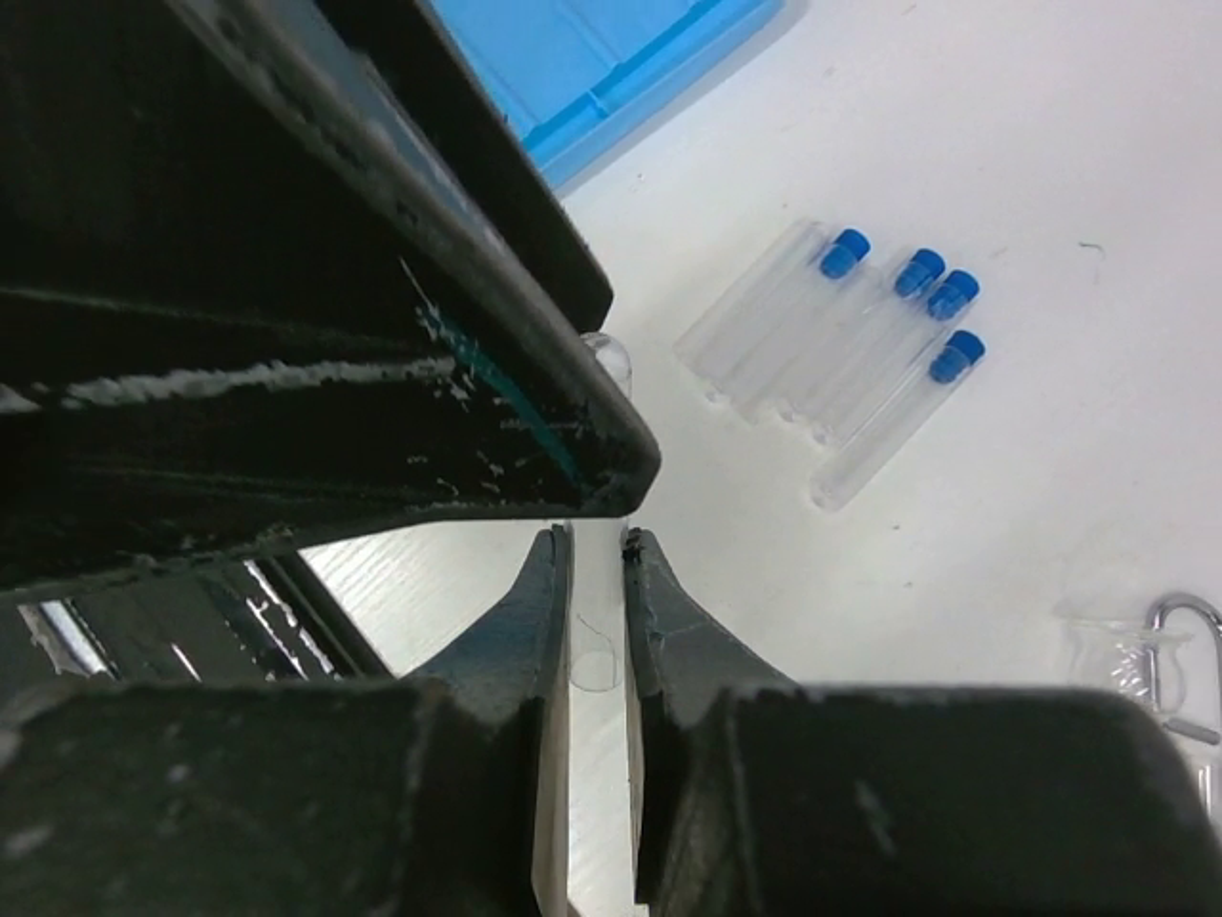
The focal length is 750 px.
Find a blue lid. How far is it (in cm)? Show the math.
Position in the image: (948, 300)
Edge pixels: (931, 316), (971, 276)
Size in pixels = √((971 − 931)² + (316 − 276)²) = 57 px
True size ≈ 2.0 cm
Depth = focal length × true size / size in pixels = 750 × 2.0 / 57 = 26.3 cm
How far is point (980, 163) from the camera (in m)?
0.29
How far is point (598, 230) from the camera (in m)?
0.29
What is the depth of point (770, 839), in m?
0.03
